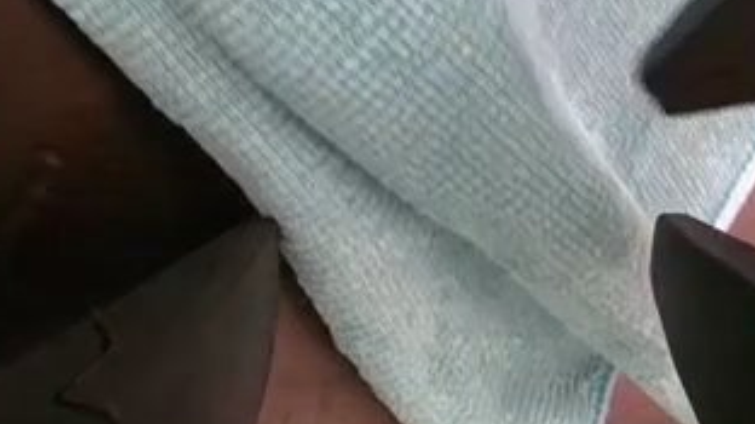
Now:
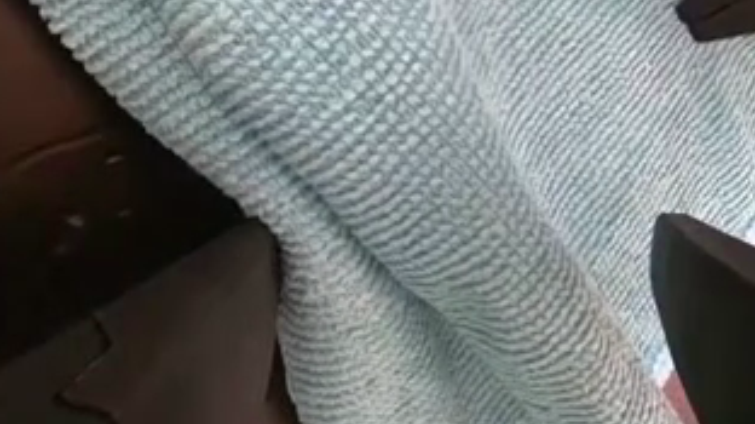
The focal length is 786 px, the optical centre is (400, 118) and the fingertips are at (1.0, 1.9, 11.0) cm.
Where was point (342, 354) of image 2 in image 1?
[375, 293]
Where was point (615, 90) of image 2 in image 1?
out of view
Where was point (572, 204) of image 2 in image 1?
[607, 111]
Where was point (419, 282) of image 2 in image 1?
[446, 218]
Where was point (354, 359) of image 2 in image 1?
[388, 296]
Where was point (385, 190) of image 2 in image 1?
[406, 138]
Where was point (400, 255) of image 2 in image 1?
[426, 197]
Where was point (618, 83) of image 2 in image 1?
out of view
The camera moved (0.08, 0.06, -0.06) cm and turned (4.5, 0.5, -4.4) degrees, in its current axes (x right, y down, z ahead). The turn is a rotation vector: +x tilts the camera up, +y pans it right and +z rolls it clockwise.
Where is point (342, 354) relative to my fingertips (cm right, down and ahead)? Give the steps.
Match in image 1: (375, 293)
Lens distortion: small
Without the rotation = (375, 293) rotated by (-4.5, -0.5, 4.4) degrees = (351, 356)
Disparity in x = 351 − 342 = 9 px, too small to triangulate
Estimated depth ≈ 11.0 cm
Right of the camera = (x − centre x) × depth / focal length = (342 − 400) × 11.0 / 786 = -0.8 cm
Down from the camera = (y − centre y) × depth / focal length = (354 − 118) × 11.0 / 786 = 3.3 cm
From the fingertips = (right, down, depth) − fingertips = (-0.8, 3.3, 11.0) − (1.0, 1.9, 11.0) = (-1.8, 1.4, 0.0) cm
Between the fingers? maybe
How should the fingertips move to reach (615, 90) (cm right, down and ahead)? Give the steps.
Match in image 1: out of view, so can't triangulate
Estimated depth ≈ 15.1 cm
Right of the camera = (x − centre x) × depth / focal length = (615 − 400) × 15.1 / 786 = 4.1 cm
Down from the camera = (y − centre y) × depth / focal length = (90 − 118) × 15.1 / 786 = -0.5 cm
From the fingertips = (right, down, depth) − fingertips = (4.1, -0.5, 15.1) − (1.0, 1.9, 11.0) = (3.1, -2.4, 4.1) cm
Between the fingers? no
